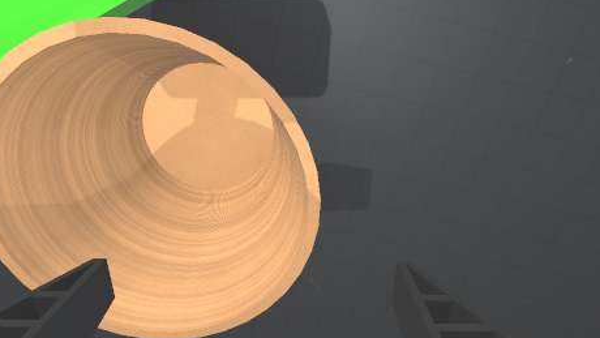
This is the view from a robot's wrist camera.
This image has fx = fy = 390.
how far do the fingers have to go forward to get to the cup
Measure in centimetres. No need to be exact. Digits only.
8
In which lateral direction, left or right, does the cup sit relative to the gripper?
left
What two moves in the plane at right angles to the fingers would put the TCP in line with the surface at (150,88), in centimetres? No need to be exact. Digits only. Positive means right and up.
-5, 3
